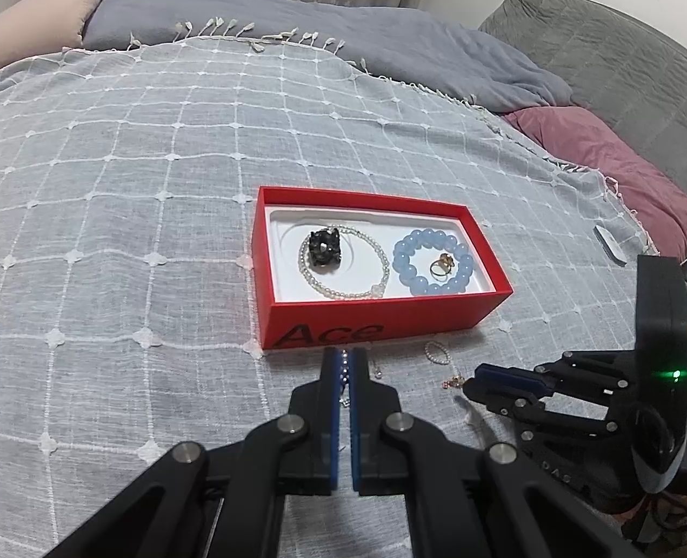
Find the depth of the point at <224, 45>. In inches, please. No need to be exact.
About 21 in from the camera.
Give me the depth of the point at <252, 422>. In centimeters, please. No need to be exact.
17 cm from the camera.
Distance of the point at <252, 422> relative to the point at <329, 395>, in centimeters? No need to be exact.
Roughly 11 cm.
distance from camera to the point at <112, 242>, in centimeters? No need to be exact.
Close to 21 cm.
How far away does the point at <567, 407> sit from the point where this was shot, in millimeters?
241 mm from the camera.
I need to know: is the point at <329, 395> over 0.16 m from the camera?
nope
